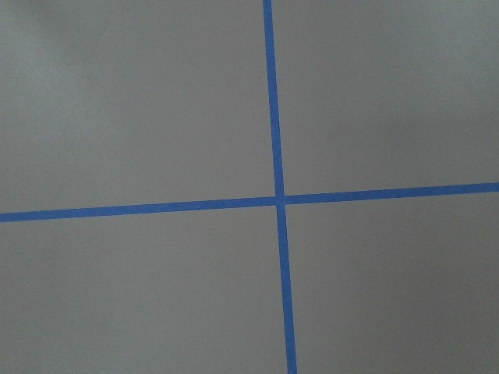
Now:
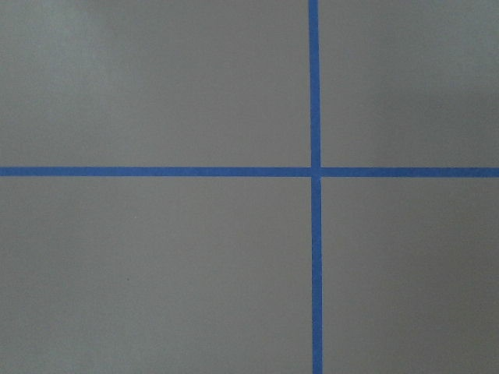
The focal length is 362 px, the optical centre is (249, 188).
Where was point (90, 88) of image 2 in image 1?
[69, 134]
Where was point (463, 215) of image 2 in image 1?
[417, 232]
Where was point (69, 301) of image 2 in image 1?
[56, 336]
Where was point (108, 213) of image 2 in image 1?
[90, 250]
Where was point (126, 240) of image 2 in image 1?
[108, 274]
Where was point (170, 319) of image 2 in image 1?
[152, 347]
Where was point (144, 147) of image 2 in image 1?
[122, 186]
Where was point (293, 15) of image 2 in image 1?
[252, 60]
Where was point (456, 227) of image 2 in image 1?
[411, 243]
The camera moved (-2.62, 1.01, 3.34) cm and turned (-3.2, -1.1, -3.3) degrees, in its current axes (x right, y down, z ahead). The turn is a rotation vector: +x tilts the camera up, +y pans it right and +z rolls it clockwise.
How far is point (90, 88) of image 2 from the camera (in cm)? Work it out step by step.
Match in image 1: (69, 134)
Lens distortion: small
Without the rotation = (69, 134) rotated by (3.2, 1.1, 3.3) degrees = (80, 104)
Shift in y = 104 - 88 = 16 px
Pixels from centre = 104 - 188 = -84 px
Depth = (focal length * move down - pixels from centre * move ahead) / shift = (362 * 1.01 - (-84) * 3.34) / 16 = (365.62 - (-280.56)) / 16 = 646.18 / 16 = 40.4 cm
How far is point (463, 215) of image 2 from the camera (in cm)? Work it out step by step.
Match in image 1: (417, 232)
Lens distortion: small
Without the rotation = (417, 232) rotated by (3.2, 1.1, 3.3) degrees = (422, 222)
Shift in x = 422 - 463 = -41 px
Pixels from centre = 422 - 249 = 173 px
Depth = (focal length * move right - pixels from centre * move ahead) / shift = (362 * (-2.62) - 173 * 3.34) / (-41) = (-948.44 - 577.82) / (-41) = -1526.26 / (-41) = 37.2 cm
